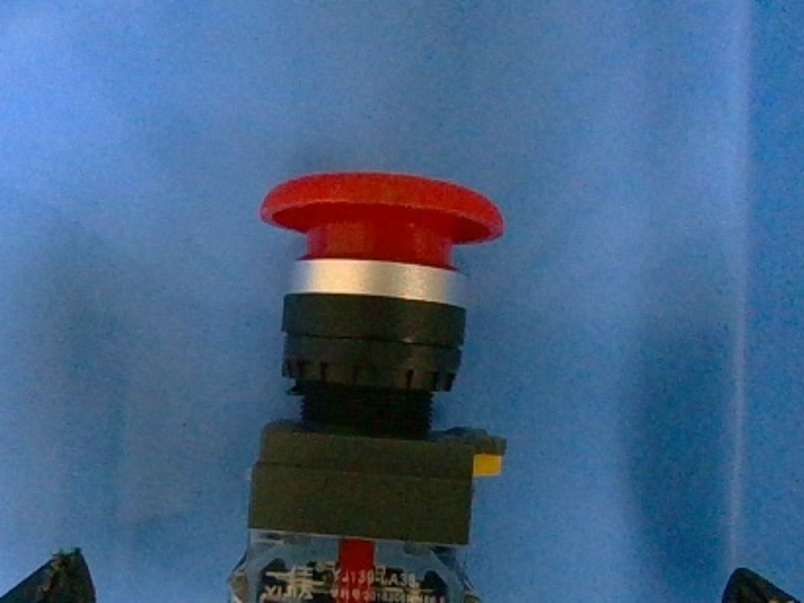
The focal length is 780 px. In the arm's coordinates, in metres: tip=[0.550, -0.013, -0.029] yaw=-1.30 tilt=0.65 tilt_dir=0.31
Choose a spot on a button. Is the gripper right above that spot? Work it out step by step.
Button: at (368, 455)
Where the gripper would land: (384, 554)
Offset right in the picture ≈ -0.002 m
Offset up in the picture ≈ 0.014 m
Picture right, in the arm's axes = (cos(yaw), sin(yaw)) = (cos(-1.30), sin(-1.30)) = (0.267, -0.964)
Picture up, in the arm's axes = (-sin(yaw), cos(yaw)) = (0.964, 0.267)
Move = offset right × picture right + offset up × picture up = -0.002 × (0.267, -0.964) + 0.014 × (0.964, 0.267) = (0.013, 0.006) m
Target = tip + move = (0.550, -0.013) + (0.013, 0.006) = (0.563, -0.007) m
Length of the move = √(0.013² + 0.006²) = 0.014 m
Lined up (within 0.02 m)? 0.014 < 0.02, so yes
